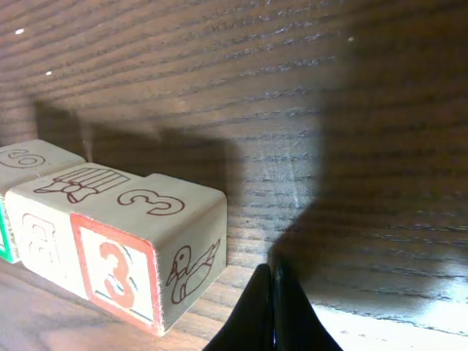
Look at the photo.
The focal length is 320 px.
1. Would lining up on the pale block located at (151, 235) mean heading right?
no
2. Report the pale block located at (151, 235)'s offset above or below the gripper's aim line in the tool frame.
2.8 cm up
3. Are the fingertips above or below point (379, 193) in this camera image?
below
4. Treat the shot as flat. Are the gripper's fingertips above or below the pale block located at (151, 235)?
below
